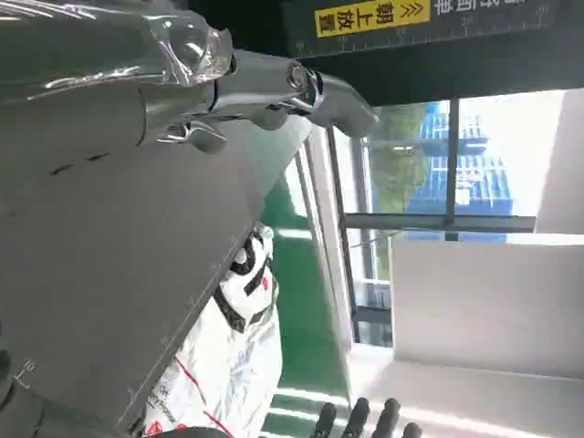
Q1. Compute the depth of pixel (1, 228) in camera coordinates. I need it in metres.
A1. 0.201 metres

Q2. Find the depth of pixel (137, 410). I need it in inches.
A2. 11.7 inches

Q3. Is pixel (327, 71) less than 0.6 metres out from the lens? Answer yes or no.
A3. Yes

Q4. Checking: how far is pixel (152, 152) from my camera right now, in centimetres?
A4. 33.0 centimetres

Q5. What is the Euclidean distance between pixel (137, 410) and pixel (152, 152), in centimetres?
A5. 20.9 centimetres

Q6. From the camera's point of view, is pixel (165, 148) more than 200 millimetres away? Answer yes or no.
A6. Yes

